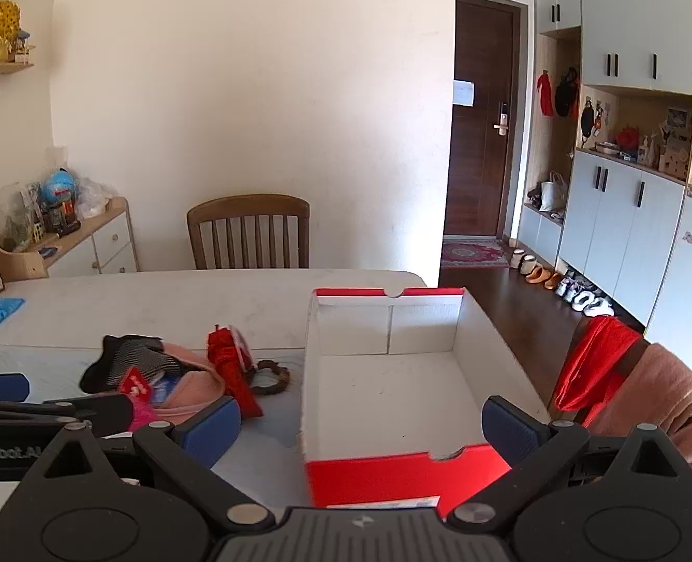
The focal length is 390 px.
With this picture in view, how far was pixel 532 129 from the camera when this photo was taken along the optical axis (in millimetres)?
2695

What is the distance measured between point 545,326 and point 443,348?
5.789 ft

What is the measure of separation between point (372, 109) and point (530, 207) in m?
2.098

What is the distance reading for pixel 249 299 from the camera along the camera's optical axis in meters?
0.685

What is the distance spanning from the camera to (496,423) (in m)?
0.107

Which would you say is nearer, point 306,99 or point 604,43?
point 306,99

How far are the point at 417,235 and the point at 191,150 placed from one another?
0.945 metres

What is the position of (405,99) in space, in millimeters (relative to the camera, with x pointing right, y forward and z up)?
(210, 1298, 673)

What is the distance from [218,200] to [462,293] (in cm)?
102.3

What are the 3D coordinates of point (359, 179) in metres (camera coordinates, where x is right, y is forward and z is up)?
(0.050, 1.416, 0.384)

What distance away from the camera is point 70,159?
4.135ft

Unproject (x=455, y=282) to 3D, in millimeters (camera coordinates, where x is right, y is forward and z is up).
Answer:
(726, 2495, -3)

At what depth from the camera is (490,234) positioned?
329.4cm

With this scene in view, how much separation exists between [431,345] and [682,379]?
390 mm

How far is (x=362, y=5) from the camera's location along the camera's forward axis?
1143mm

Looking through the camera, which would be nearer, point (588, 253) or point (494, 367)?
point (494, 367)

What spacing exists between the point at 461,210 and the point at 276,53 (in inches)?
93.29

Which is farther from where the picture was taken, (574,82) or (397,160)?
(574,82)

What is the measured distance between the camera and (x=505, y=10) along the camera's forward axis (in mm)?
2455

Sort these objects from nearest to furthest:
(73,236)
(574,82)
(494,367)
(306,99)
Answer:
(494,367) → (73,236) → (306,99) → (574,82)

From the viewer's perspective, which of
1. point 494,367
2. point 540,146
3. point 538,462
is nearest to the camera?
point 538,462

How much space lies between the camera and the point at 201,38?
3.779 ft

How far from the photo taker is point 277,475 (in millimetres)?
346
